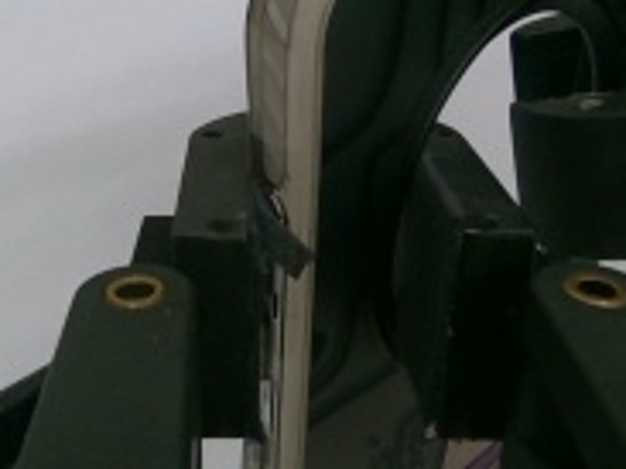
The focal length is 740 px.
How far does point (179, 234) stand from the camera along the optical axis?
0.254 ft

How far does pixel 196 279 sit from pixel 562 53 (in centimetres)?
6.8

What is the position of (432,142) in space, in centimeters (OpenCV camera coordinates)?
(1.4, -1.1, 9.1)

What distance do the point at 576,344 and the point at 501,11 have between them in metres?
0.04

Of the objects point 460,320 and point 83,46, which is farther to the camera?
point 83,46

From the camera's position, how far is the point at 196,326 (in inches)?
2.76

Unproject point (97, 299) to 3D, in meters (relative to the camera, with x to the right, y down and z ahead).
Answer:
(-0.021, 0.006, 0.071)

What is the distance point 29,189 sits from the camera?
255 mm

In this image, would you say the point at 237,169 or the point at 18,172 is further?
the point at 18,172

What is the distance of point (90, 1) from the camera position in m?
0.31

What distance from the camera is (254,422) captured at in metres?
0.08

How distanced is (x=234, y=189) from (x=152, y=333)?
0.080ft

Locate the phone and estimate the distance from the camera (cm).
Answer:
(374, 15), 7.5 cm

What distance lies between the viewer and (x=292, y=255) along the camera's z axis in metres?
0.08

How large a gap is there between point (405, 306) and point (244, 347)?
21 mm

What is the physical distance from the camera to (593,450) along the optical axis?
0.203 ft

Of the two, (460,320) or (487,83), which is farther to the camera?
(487,83)

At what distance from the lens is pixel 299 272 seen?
8.3 centimetres
